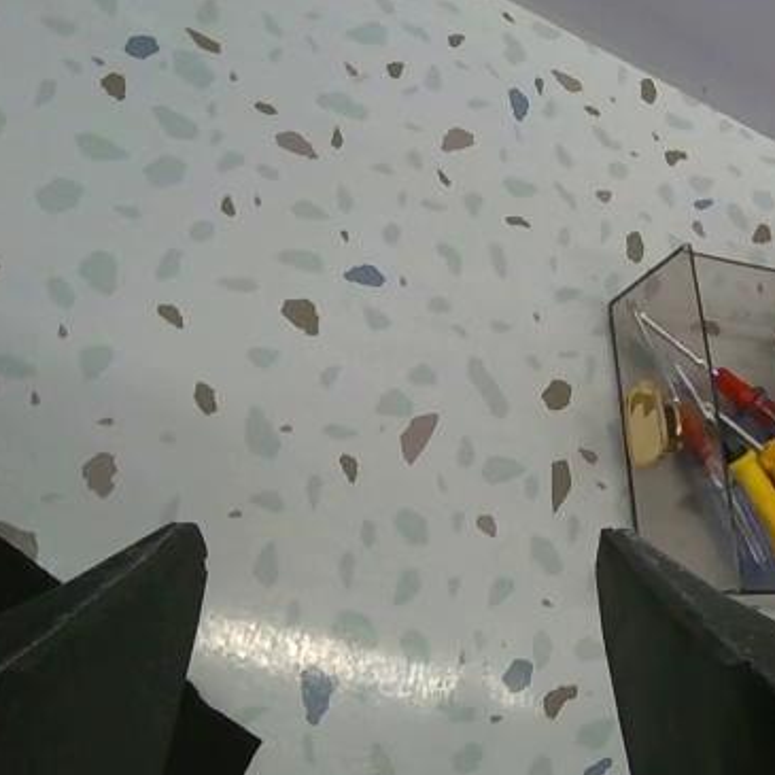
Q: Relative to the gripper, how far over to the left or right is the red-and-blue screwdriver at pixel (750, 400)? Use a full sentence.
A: The left-right offset of the red-and-blue screwdriver at pixel (750, 400) with respect to the end effector is 6.7 in to the right.
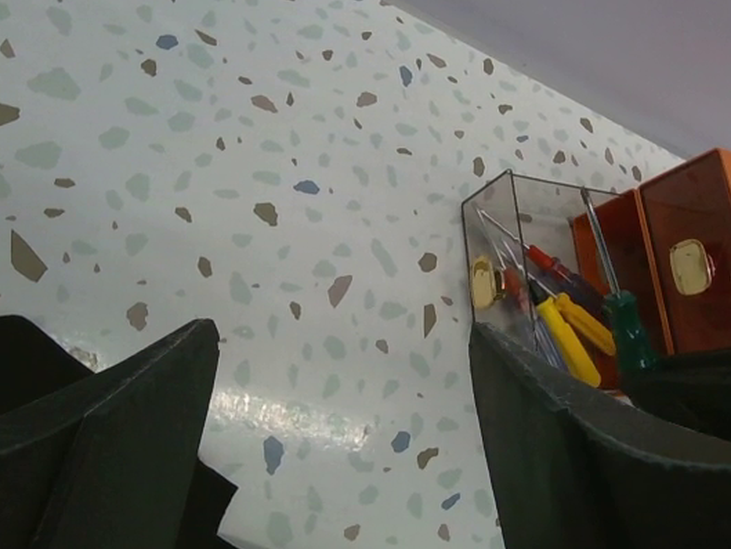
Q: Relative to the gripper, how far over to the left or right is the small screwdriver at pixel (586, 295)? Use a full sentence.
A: The left-right offset of the small screwdriver at pixel (586, 295) with respect to the end effector is 7.5 in to the right.
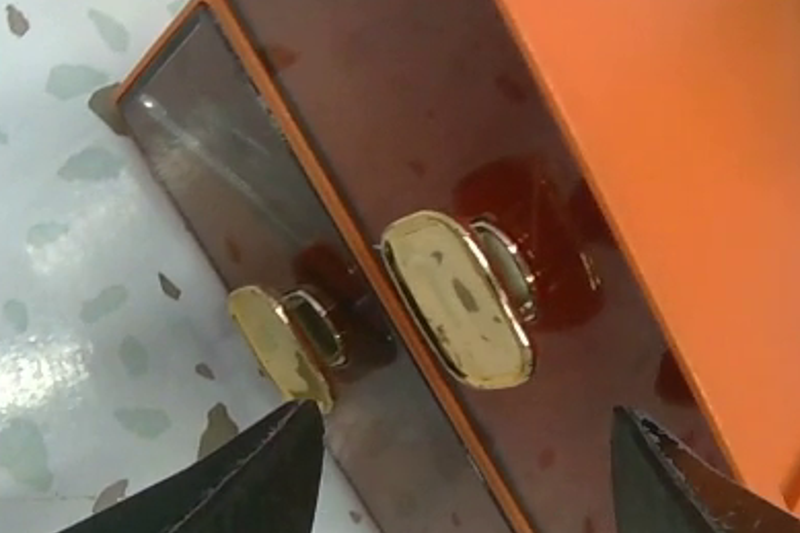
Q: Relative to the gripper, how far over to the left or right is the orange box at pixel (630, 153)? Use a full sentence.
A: The left-right offset of the orange box at pixel (630, 153) with respect to the end effector is 1.2 in to the right.
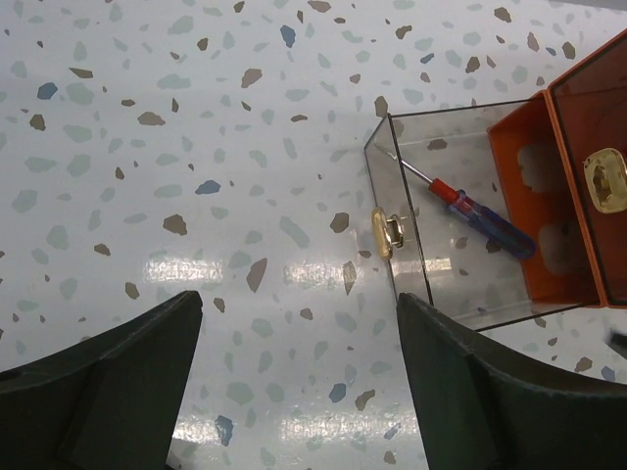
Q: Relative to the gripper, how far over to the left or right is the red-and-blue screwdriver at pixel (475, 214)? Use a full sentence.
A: The left-right offset of the red-and-blue screwdriver at pixel (475, 214) with respect to the end effector is 5.4 in to the right.
